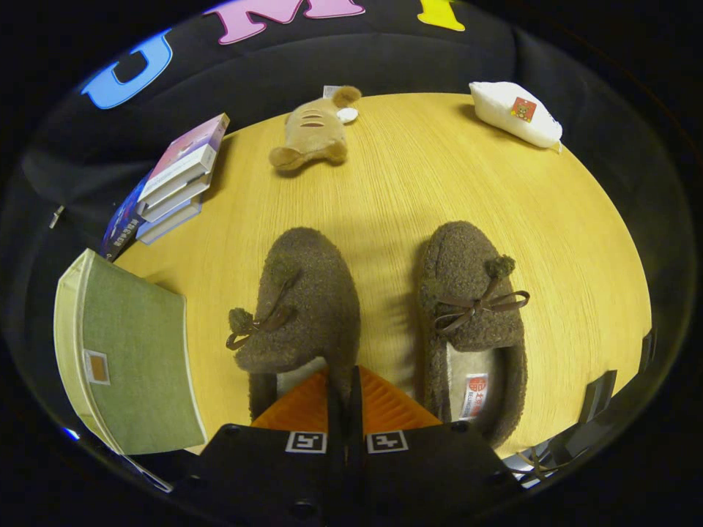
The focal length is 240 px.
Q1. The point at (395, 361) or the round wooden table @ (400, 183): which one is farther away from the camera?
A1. the round wooden table @ (400, 183)

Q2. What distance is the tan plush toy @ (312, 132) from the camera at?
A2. approximately 313 mm

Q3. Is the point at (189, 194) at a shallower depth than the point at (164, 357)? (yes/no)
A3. no

